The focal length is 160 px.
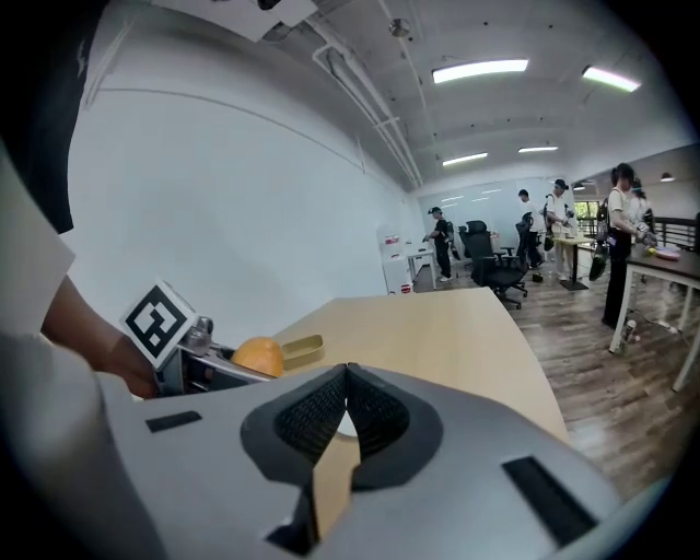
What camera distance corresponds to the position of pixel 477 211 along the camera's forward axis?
12.341 ft

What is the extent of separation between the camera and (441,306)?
2.192 feet

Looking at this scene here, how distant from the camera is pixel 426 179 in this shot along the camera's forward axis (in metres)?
4.18

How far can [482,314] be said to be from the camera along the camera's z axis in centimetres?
50.7

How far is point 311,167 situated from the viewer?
1.12 m

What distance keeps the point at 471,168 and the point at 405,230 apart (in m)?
2.98

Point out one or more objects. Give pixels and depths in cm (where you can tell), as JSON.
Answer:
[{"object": "food", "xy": [259, 356], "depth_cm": 17.9}, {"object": "shallow tan tray", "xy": [303, 349]}]

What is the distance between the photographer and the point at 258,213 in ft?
2.48

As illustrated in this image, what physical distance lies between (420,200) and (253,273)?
5.20 m

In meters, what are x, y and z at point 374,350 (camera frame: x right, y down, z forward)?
(0.078, 0.215, 0.490)

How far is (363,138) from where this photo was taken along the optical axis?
2.19 meters

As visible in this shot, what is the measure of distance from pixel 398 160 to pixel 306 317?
3.37 meters

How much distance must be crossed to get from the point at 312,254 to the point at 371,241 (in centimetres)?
102.5

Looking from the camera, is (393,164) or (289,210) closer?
(289,210)

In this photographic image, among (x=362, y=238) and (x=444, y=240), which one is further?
(x=444, y=240)

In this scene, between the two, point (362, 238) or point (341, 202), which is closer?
point (341, 202)

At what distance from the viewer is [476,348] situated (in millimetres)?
364

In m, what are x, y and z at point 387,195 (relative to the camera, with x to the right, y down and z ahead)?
(0.701, -1.597, 2.792)
